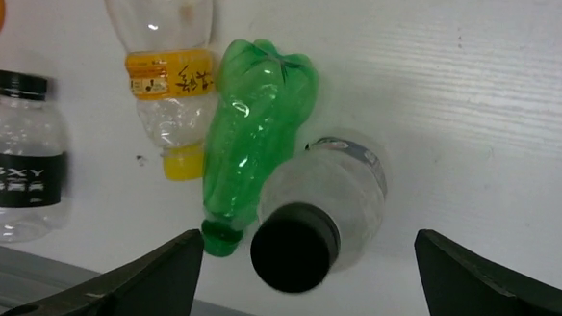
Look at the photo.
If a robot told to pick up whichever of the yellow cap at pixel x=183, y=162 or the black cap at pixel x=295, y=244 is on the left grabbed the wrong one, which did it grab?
the black cap
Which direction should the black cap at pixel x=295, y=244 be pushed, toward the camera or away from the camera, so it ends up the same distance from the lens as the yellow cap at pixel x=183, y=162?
away from the camera
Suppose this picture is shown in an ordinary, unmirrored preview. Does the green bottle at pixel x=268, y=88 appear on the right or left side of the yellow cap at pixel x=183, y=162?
right
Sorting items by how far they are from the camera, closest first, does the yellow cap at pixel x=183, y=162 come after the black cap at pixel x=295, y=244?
yes
